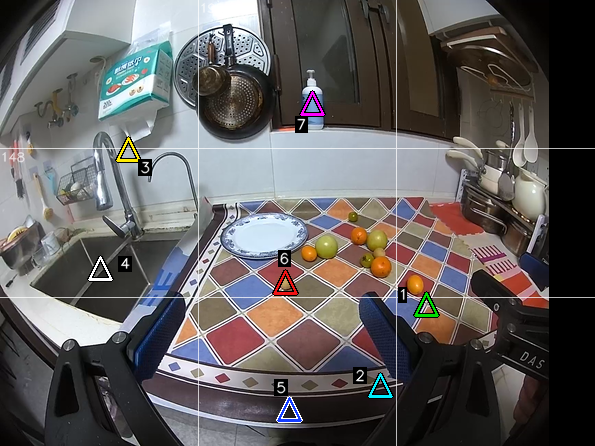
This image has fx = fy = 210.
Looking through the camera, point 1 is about 285 mm away.
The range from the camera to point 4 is 488 mm.
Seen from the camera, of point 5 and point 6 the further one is point 6.
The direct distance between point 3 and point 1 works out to 930 mm.
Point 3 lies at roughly 573 mm from the camera.
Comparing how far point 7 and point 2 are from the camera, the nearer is point 2.
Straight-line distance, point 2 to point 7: 641 mm.
